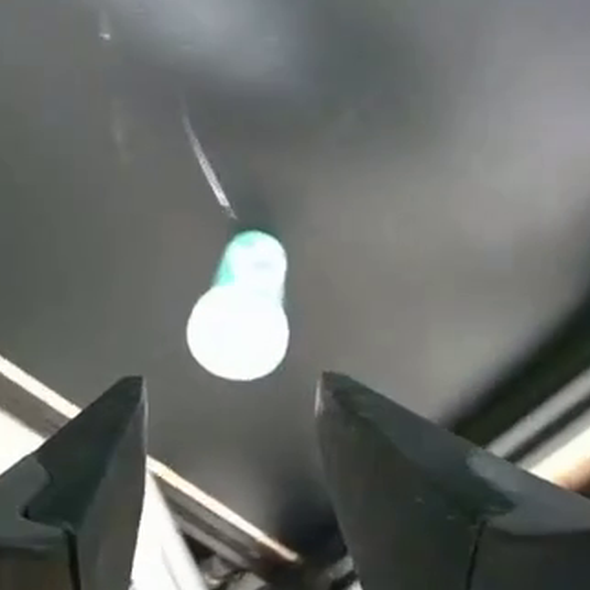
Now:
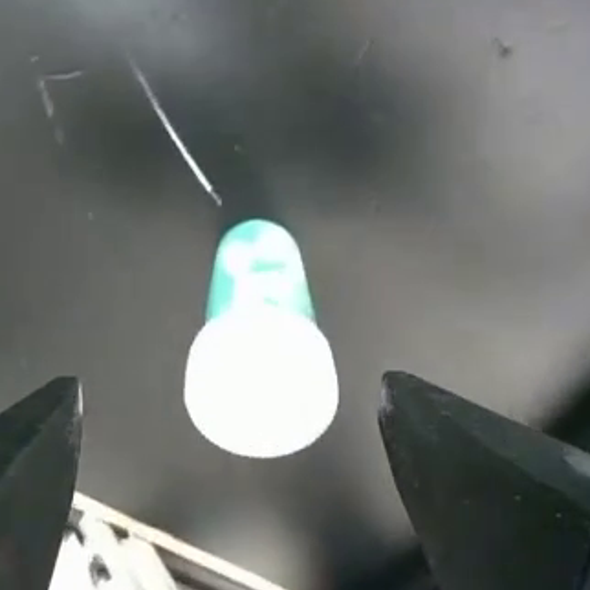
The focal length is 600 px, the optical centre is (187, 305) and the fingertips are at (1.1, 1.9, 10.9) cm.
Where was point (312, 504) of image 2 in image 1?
[277, 457]
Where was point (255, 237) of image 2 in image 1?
[253, 244]
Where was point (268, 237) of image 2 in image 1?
[263, 245]
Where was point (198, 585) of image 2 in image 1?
[189, 516]
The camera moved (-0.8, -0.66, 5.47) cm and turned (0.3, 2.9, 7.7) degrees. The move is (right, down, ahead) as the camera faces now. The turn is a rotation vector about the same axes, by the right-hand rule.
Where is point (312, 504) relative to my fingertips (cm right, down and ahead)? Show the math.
Same point in image 1: (277, 457)
Lens distortion: small
Corrected for the turn = (277, 457) rotated by (-0.3, -2.9, -7.7) degrees = (266, 448)
Shift in y = 448 - 504 = -56 px
Pixels from centre = 448 - 305 = 143 px
Depth = (focal length × move down - pixels from centre × move ahead) / shift = (600 × (-0.66) - 143 × 5.47) / (-56) = (-396 - 782.21) / (-56) = -1178.21 / (-56) = 21.0 cm
Right of the camera = (x - centre x) × depth / focal length = (312 - 187) × 21.0 / 600 = 4.4 cm
Down from the camera = (y - centre y) × depth / focal length = (504 - 305) × 21.0 / 600 = 7.0 cm
From the fingertips = (right, down, depth) - fingertips = (4.4, 7.0, 21.0) - (1.1, 1.9, 10.9) = (3.3, 5.1, 10.1) cm
If I closed now, would that point be between the fingertips? no
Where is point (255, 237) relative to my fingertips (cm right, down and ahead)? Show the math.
Same point in image 1: (253, 244)
Lens distortion: small
Corrected for the turn = (253, 244) rotated by (-0.3, -2.9, -7.7) degrees = (214, 241)
Shift in x = 214 - 255 = -41 px
Pixels from centre = 214 - 187 = 27 px
Depth = (focal length × move right - pixels from centre × move ahead) / shift = (600 × (-0.8) - 27 × 5.47) / (-41) = (-480 - 147.69) / (-41) = -627.69 / (-41) = 15.3 cm
Right of the camera = (x - centre x) × depth / focal length = (255 - 187) × 15.3 / 600 = 1.7 cm
Down from the camera = (y - centre y) × depth / focal length = (237 - 305) × 15.3 / 600 = -1.7 cm
From the fingertips = (right, down, depth) - fingertips = (1.7, -1.7, 15.3) - (1.1, 1.9, 10.9) = (0.6, -3.6, 4.4) cm
If I closed now, would that point be between the fingertips? no
